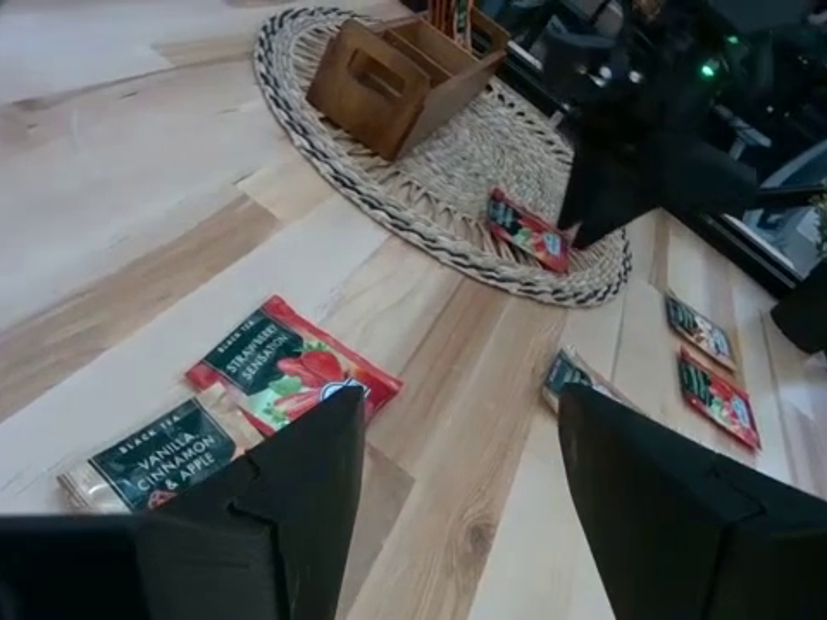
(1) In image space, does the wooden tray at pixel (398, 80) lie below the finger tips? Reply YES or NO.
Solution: NO
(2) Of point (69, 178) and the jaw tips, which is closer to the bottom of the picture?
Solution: the jaw tips
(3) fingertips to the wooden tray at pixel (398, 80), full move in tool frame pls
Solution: left 2.3 cm, up 7.6 cm and forward 31.3 cm
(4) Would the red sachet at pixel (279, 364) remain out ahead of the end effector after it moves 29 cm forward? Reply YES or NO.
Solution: NO
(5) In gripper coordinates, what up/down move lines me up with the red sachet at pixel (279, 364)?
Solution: down 5.0 cm
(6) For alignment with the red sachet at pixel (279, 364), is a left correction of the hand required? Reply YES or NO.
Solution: YES
